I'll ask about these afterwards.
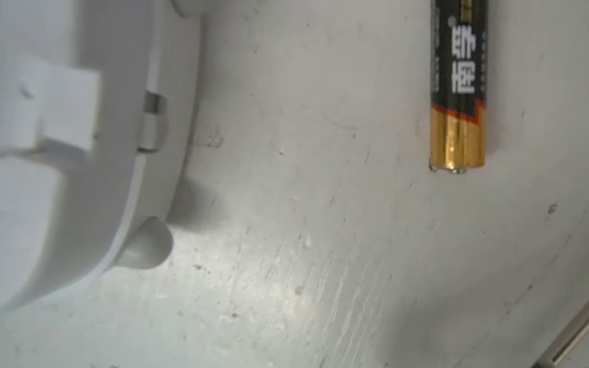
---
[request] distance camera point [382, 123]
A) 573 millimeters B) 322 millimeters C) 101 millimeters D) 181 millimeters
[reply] C
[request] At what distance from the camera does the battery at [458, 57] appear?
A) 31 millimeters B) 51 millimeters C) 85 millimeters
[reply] C
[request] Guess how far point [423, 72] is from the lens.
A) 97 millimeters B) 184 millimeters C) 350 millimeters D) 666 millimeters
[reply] A
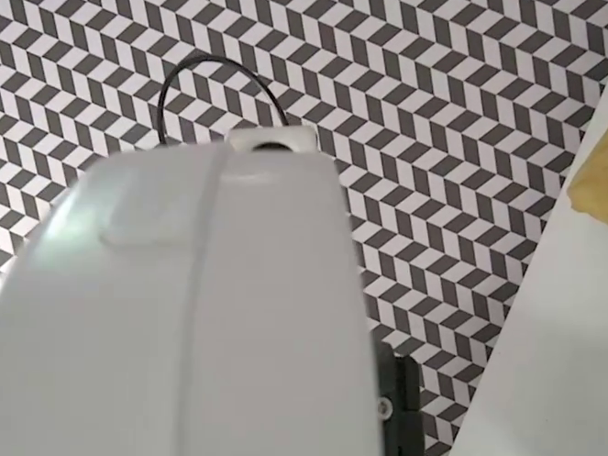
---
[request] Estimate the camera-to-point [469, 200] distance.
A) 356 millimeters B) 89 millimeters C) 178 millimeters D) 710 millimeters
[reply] D
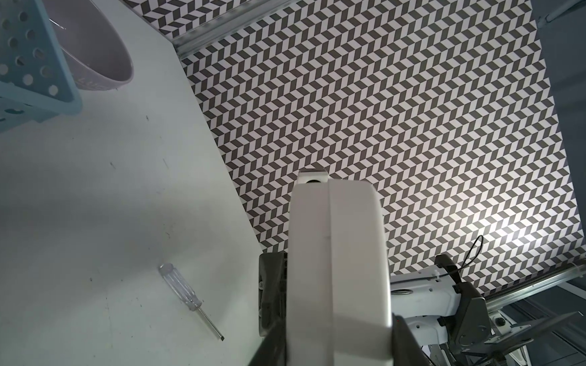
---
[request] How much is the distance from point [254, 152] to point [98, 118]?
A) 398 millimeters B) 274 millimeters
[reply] A
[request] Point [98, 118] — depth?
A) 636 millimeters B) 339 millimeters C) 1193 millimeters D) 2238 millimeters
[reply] B
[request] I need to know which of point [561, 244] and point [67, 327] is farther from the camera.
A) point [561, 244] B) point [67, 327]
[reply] A
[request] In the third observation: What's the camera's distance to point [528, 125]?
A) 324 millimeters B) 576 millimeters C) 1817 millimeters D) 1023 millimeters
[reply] B
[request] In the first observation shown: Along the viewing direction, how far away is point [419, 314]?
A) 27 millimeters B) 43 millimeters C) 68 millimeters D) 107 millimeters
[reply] D
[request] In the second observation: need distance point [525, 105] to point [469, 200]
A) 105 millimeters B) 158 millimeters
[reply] A
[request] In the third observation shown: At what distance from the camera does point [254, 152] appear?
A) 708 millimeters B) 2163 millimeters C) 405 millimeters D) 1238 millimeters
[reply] A
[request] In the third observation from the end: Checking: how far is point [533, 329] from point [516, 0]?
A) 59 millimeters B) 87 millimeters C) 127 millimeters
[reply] B
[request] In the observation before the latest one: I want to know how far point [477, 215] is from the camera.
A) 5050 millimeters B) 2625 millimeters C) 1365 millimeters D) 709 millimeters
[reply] D
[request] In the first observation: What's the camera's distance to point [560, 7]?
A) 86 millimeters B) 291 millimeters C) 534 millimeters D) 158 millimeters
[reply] A
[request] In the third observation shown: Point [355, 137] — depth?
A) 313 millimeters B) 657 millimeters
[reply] B
